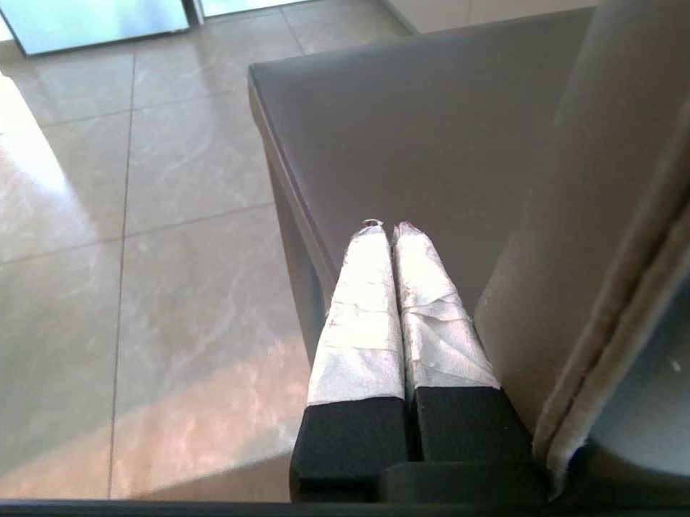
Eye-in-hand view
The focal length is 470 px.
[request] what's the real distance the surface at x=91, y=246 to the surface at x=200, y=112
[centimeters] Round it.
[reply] 57 cm
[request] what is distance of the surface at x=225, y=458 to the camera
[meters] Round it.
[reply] 0.74 m
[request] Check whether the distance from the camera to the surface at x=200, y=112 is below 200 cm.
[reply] Yes
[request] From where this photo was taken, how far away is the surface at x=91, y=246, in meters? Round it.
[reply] 1.06 m
